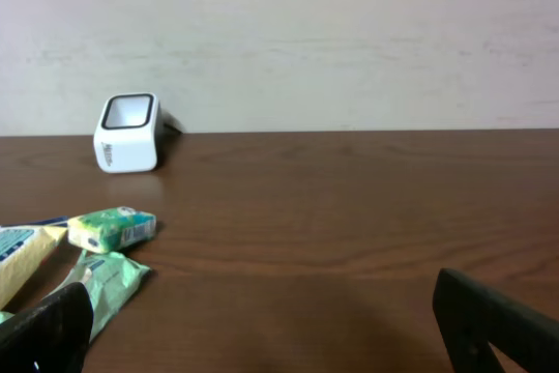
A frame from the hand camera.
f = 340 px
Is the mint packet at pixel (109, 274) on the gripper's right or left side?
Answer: left
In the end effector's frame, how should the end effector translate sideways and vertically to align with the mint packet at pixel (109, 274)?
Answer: left: 12.6 cm, then down: 11.7 cm
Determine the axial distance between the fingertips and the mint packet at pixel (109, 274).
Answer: roughly 15.6 cm
